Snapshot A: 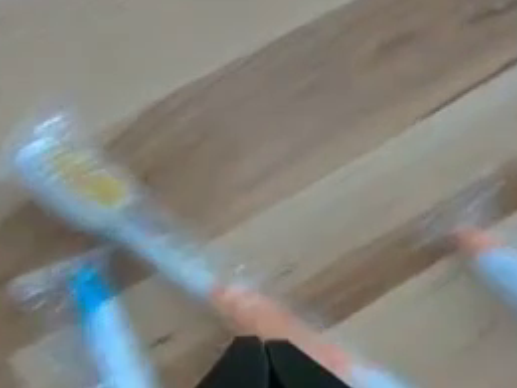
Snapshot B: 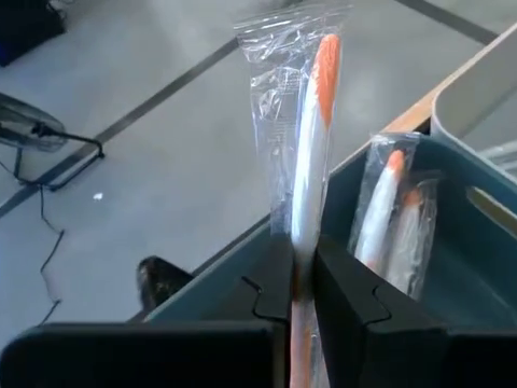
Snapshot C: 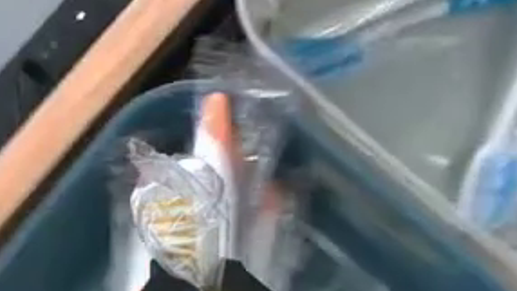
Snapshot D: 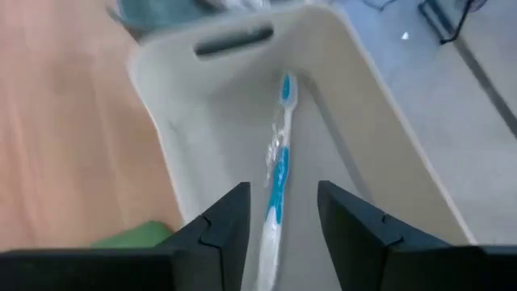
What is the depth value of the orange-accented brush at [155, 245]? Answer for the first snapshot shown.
around 189 mm
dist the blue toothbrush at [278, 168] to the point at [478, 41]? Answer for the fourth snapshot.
around 1800 mm
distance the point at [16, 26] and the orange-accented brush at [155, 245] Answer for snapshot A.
around 72 mm
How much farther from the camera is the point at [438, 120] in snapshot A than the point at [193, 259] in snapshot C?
119 mm
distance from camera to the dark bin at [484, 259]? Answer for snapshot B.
around 200 mm
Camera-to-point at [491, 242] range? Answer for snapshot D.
around 1109 mm
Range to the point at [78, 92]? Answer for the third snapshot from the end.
around 1839 mm
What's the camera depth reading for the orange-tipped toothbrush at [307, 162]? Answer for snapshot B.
around 108 mm
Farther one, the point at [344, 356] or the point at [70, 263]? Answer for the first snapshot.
the point at [344, 356]
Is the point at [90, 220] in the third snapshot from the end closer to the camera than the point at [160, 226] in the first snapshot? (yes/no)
no
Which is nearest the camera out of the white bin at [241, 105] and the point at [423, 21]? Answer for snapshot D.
the white bin at [241, 105]
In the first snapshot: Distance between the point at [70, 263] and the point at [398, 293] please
around 106 mm
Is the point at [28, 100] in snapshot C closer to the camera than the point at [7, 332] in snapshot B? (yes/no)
yes
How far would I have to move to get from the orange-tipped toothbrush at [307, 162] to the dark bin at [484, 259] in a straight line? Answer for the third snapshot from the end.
around 157 mm
